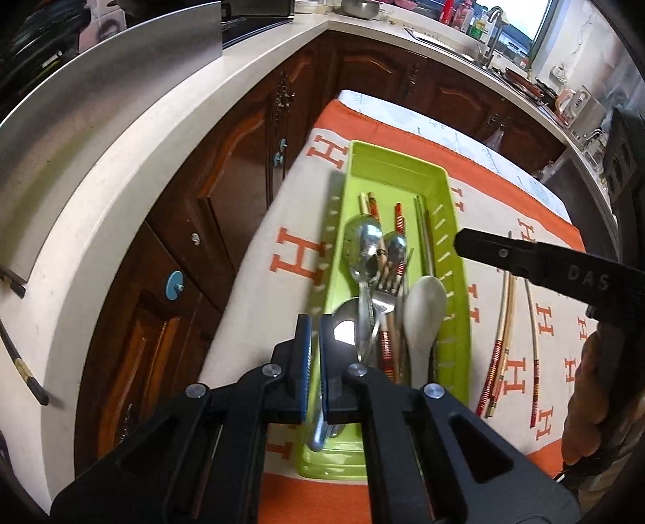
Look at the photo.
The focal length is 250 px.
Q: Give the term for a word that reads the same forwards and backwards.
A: A palindrome
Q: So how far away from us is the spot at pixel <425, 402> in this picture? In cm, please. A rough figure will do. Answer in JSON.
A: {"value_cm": 6}
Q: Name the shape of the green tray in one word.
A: Rectangular
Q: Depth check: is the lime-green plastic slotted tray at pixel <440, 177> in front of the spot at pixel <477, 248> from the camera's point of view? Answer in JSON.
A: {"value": false}
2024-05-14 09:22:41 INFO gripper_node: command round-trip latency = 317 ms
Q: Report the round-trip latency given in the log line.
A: The round-trip latency was 317 ms.
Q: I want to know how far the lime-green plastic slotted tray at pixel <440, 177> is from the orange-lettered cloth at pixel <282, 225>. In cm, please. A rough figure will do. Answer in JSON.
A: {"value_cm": 19}
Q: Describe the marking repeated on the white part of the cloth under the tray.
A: Orange letter H shapes
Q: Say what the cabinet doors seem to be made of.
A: Dark reddish-brown wood
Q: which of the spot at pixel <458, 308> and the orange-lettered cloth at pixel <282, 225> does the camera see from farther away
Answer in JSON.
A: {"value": "orange-lettered cloth at pixel <282, 225>"}
